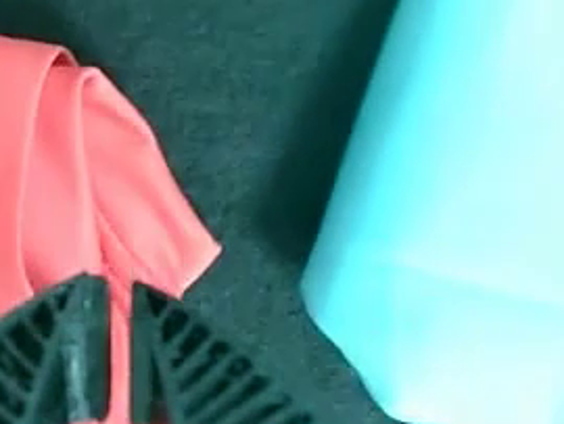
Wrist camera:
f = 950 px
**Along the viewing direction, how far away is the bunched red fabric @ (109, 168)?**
approx. 0.217 metres

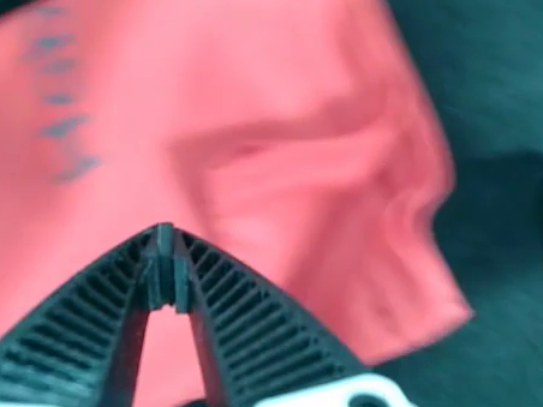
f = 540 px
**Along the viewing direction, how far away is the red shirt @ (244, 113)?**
approx. 0.192 metres

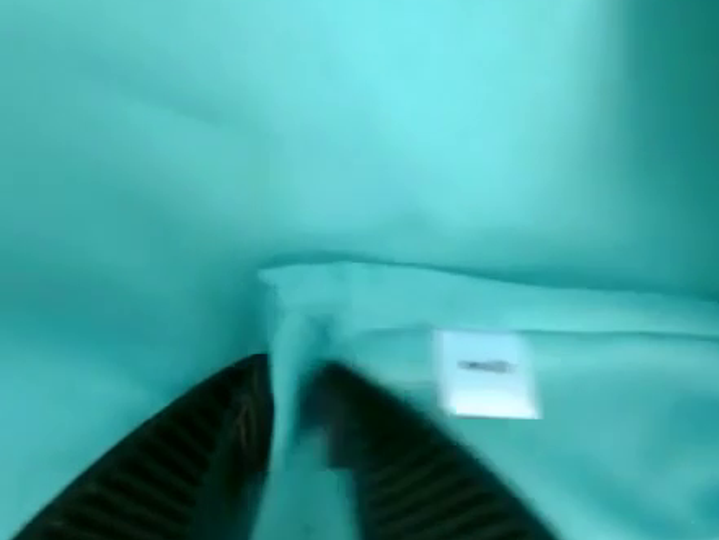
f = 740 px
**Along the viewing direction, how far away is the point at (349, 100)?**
approx. 0.130 metres

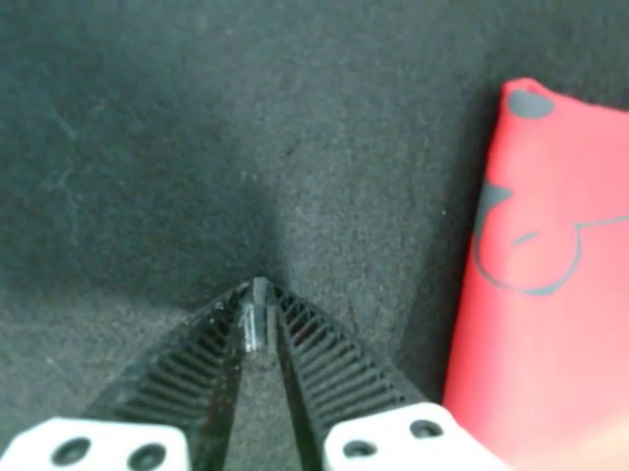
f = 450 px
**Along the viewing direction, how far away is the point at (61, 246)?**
approx. 0.133 metres

